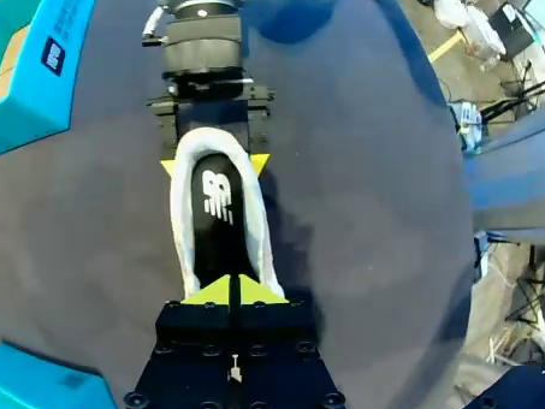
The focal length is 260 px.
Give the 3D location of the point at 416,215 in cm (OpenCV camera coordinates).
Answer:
(21.5, 2.2, 33.5)

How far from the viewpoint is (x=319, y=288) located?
315mm

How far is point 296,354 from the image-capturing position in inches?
2.78

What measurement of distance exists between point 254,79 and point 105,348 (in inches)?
18.07

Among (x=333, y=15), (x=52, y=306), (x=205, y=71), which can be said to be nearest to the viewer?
(x=205, y=71)

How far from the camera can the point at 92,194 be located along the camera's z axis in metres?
0.291

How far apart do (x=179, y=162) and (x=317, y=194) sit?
17.7cm

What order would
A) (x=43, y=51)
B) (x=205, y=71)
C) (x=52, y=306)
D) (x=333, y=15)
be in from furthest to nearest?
(x=333, y=15) → (x=52, y=306) → (x=43, y=51) → (x=205, y=71)

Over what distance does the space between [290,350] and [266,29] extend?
0.410 m

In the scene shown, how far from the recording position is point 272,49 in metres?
0.329

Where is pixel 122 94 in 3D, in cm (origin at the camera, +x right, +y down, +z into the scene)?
(-22.0, -16.1, 30.3)

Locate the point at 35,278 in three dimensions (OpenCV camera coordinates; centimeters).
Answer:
(-38.0, 13.9, 27.0)

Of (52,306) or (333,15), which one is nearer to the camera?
(52,306)

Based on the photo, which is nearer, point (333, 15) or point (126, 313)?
point (126, 313)

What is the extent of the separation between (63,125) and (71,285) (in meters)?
0.248

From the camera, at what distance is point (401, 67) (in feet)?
1.146

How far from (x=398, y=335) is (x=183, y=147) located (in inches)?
15.48

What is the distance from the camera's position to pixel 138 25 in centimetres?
31.1

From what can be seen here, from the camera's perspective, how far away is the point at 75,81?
0.294 metres

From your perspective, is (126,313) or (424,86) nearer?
(126,313)

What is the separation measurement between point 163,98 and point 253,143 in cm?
10.8

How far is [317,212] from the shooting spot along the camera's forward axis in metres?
0.320

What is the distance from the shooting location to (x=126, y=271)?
11.50 inches
